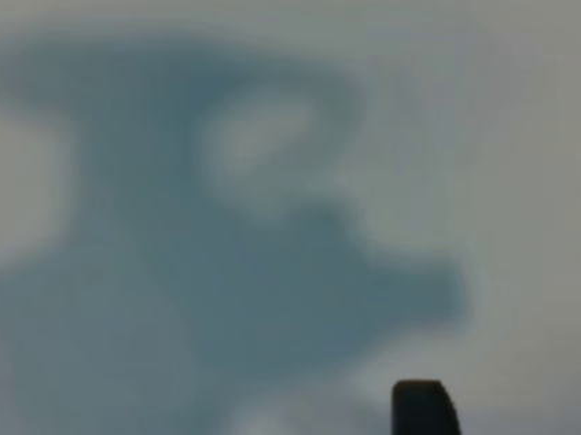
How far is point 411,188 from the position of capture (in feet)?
0.732

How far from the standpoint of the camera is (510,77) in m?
0.228

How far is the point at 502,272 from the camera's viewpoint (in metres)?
0.220

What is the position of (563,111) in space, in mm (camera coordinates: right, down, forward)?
(87, -34, 227)

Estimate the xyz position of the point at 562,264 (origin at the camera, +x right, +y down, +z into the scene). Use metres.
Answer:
(0.084, 0.014, 0.220)

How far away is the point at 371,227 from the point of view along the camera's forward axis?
222mm

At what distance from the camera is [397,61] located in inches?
8.98

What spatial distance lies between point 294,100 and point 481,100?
0.196ft

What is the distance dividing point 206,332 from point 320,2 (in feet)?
0.368

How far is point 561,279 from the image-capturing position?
0.220 metres

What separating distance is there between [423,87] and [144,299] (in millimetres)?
111

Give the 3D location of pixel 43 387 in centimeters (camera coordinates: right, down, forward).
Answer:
(-7.4, 5.1, 21.6)

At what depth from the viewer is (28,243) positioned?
22.1cm

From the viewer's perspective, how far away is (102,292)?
0.220 m

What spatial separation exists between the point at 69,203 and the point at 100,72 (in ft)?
0.143

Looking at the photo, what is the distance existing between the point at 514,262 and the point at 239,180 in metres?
0.089

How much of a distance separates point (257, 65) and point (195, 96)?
0.022 metres

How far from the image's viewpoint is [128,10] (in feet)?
0.753
